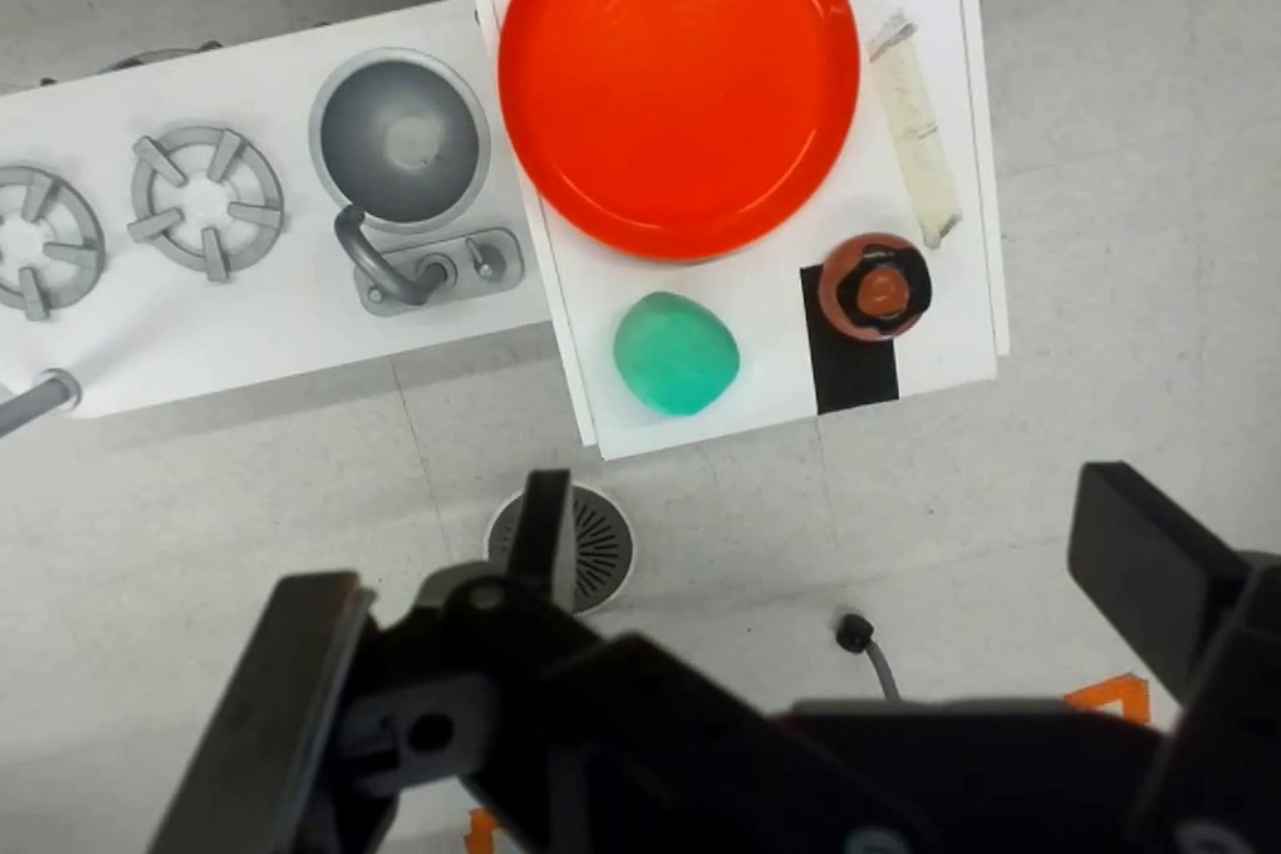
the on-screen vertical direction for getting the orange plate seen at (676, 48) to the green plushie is down
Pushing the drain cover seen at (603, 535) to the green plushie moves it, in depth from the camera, closer
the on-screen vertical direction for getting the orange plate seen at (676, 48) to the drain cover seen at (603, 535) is down
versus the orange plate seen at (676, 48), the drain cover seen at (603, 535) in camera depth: farther
